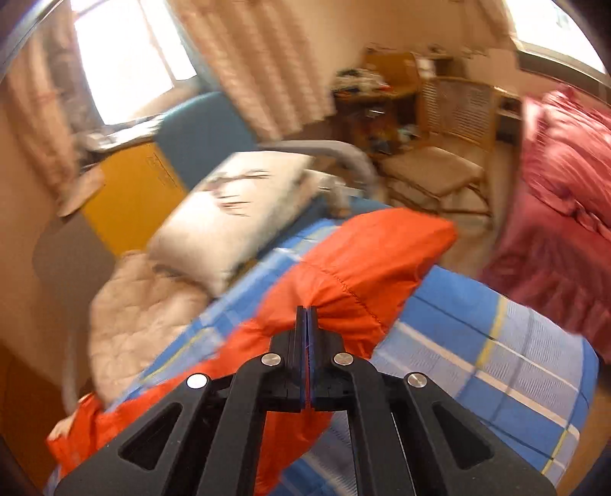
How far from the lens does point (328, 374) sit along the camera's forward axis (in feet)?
0.249

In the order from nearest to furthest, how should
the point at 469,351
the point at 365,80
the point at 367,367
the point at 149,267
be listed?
1. the point at 367,367
2. the point at 469,351
3. the point at 149,267
4. the point at 365,80

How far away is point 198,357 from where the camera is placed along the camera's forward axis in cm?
29.9

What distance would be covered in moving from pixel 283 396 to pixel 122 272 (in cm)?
82.5

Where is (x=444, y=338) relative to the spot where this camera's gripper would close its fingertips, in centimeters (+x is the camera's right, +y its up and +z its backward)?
(14.8, -5.1, -8.3)

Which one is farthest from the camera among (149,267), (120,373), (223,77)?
(223,77)

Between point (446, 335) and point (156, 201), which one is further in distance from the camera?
point (156, 201)

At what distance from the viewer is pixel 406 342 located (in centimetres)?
22.9

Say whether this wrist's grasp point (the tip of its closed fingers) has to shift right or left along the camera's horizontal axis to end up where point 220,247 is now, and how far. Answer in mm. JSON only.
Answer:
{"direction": "left", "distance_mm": 203}

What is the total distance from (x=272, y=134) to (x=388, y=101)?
2.300 feet

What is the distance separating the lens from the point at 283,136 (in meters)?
1.113

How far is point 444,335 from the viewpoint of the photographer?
0.214 m

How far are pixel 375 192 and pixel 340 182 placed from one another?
5.62 inches

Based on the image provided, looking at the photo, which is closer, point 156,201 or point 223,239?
point 223,239

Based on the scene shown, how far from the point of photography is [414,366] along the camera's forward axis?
20.6 cm

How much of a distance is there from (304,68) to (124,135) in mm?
967

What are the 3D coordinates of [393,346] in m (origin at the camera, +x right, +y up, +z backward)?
(0.095, -0.097, -0.231)

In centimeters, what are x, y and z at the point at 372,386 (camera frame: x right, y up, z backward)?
(2.1, -4.1, -6.4)

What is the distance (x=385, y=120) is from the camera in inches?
47.26

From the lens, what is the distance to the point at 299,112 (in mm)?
1125

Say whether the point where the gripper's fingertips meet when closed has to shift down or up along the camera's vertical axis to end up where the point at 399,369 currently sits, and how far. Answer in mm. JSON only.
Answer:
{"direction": "down", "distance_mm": 79}

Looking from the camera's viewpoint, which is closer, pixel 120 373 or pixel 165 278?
pixel 120 373

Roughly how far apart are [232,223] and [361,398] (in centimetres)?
56.5

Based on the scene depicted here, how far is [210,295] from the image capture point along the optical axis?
54.5 centimetres

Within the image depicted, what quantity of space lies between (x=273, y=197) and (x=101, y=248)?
69.1 cm

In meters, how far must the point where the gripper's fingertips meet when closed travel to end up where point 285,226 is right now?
0.589

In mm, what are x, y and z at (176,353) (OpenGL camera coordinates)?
(-203, -154, -314)
